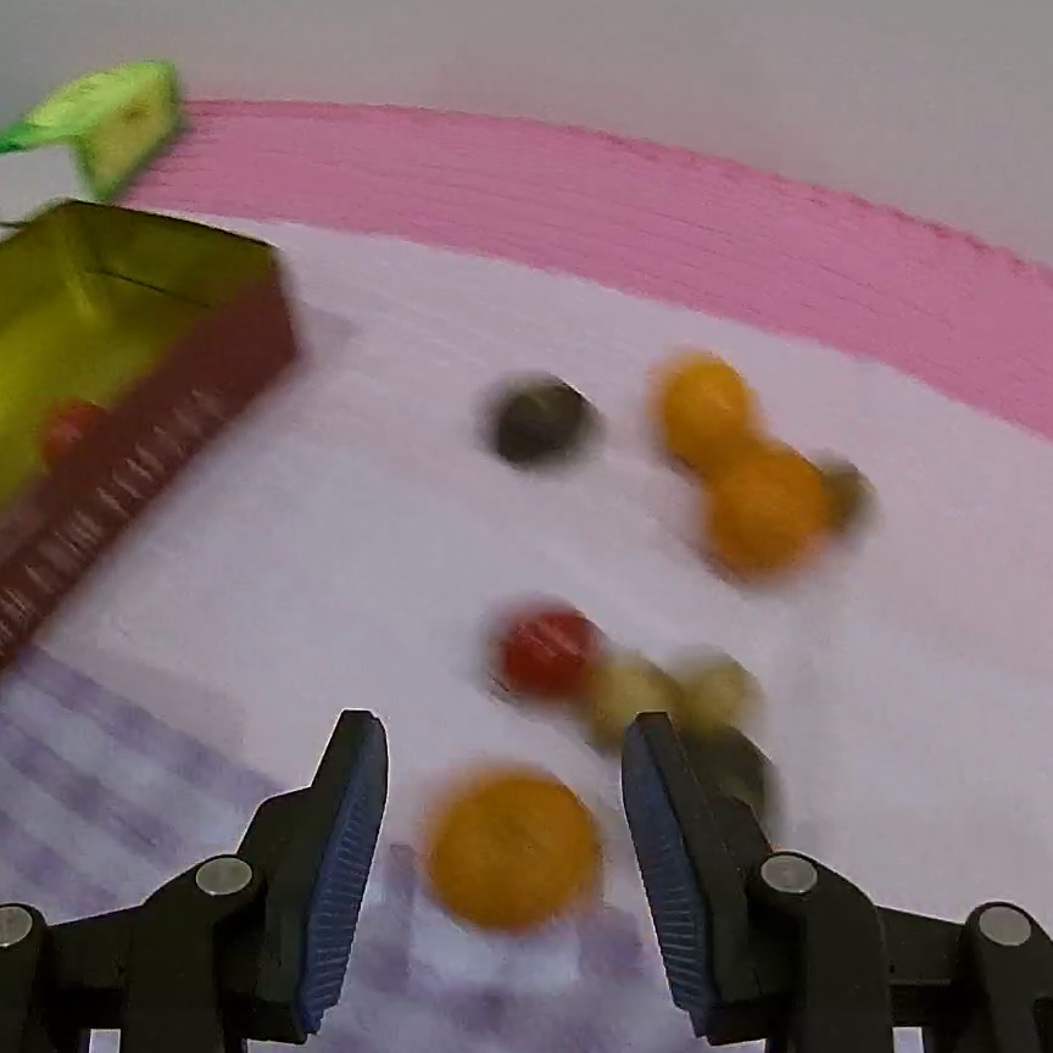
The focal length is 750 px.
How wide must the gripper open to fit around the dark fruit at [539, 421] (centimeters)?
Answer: 3.2 cm.
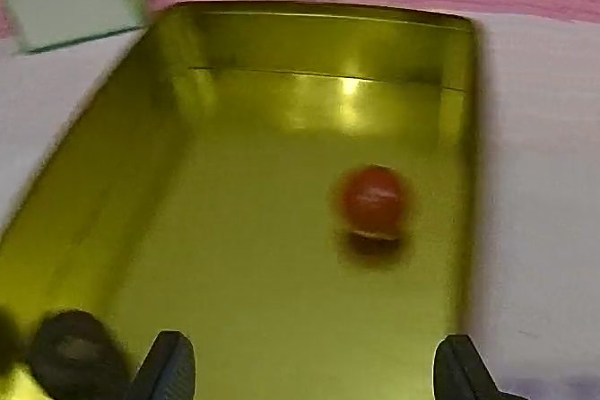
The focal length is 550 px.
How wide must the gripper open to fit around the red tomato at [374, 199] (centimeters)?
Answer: 2.8 cm.
